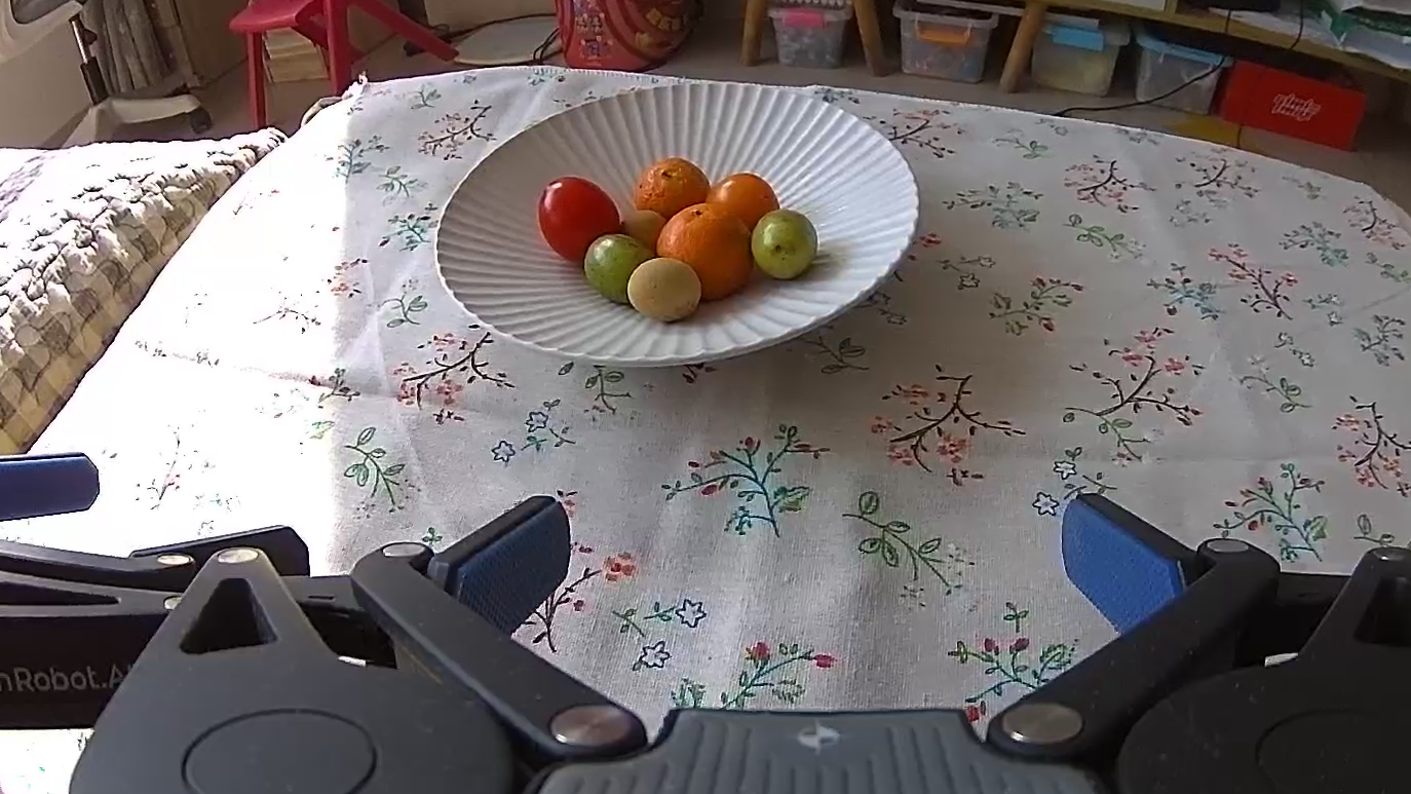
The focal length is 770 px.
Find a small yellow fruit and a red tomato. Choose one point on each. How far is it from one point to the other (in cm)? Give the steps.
Small yellow fruit: at (664, 290), depth ≈ 28.6 cm
Red tomato: at (573, 212), depth ≈ 31.4 cm
Difference in the image plane ≈ 5.8 cm
Depth difference = 31.4 - 28.6 = 2.8 cm
Total distance = √(difference in the image plane² + depth difference²) = √(5.8² + 2.8²) = 6.4 cm
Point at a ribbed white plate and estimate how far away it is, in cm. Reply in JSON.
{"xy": [824, 160], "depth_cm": 36.8}
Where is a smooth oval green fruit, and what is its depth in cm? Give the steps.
Location: (784, 239)
Edge pixels: (785, 210), (785, 278)
Apparent size = 278 - 210 = 68 px
True size ≈ 2.8 cm
Depth = focal length × true size / apparent size = 770 × 2.8 / 68 = 31.7 cm
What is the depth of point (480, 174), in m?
0.341
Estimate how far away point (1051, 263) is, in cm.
36.0
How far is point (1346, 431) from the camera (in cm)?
27.5
